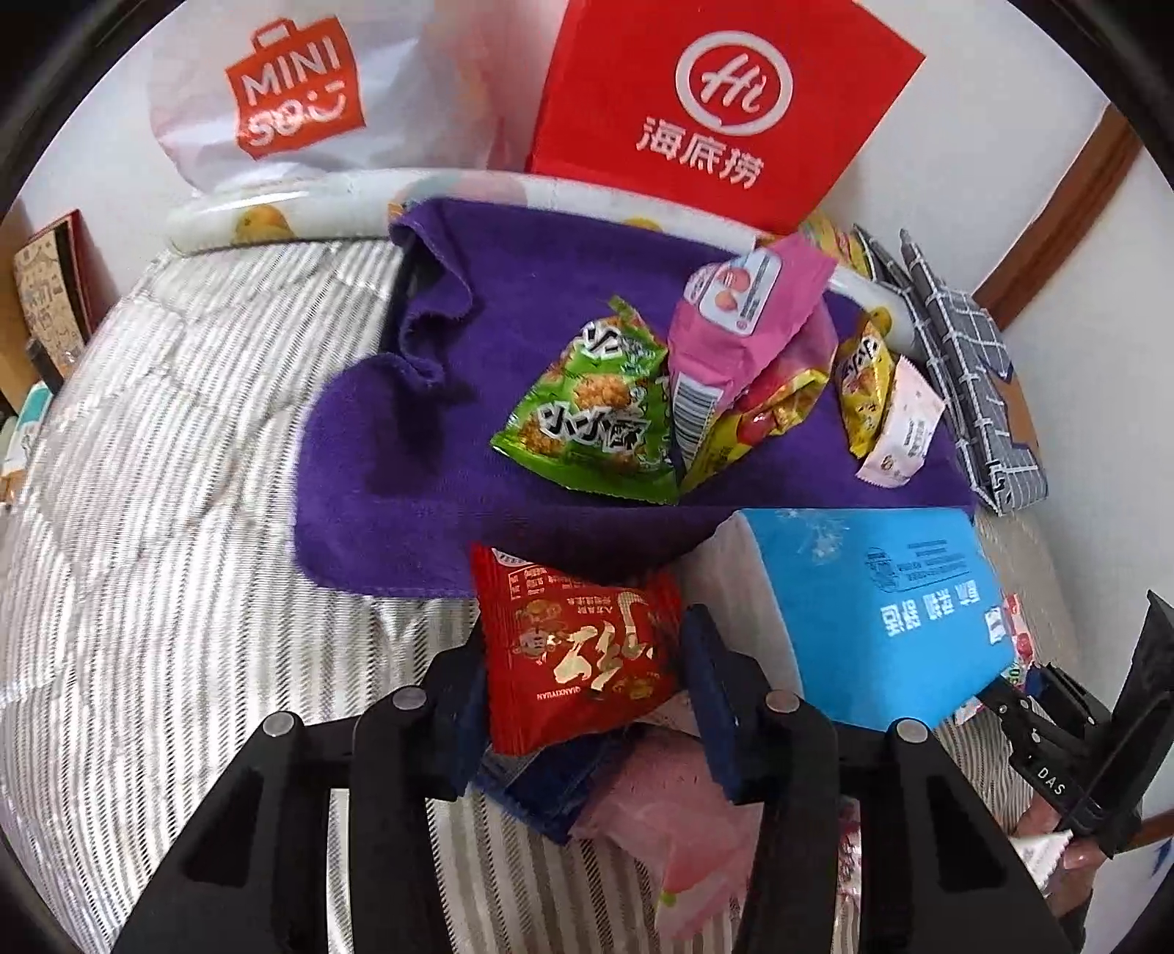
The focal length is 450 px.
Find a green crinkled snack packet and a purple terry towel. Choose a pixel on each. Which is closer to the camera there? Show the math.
Green crinkled snack packet: pixel (588, 425), depth ≈ 15.5 cm
Purple terry towel: pixel (401, 478), depth ≈ 12.8 cm
Compare the depths: 12.8 < 15.5
Closer to the camera: purple terry towel
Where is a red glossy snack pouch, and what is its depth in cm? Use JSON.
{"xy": [577, 654], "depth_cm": 10.1}
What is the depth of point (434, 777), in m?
0.06
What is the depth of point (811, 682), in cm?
9.8
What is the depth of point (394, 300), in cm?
15.8
